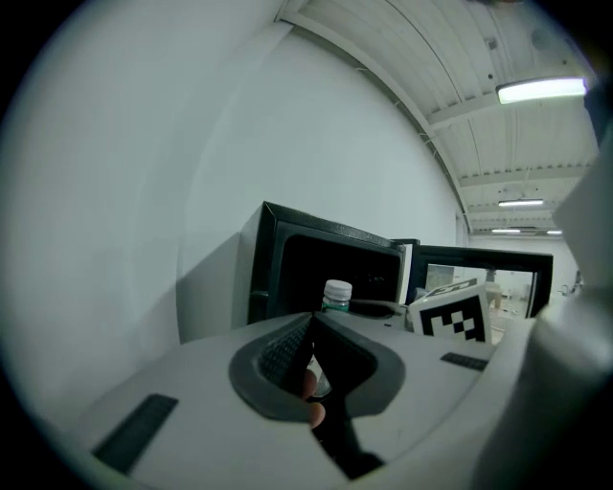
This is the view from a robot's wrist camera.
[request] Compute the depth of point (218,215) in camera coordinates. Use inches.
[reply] 17.1 in
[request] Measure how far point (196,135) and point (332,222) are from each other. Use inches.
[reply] 20.2 in
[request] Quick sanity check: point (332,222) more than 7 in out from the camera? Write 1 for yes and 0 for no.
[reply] 1
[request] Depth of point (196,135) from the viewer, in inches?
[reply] 12.9 in
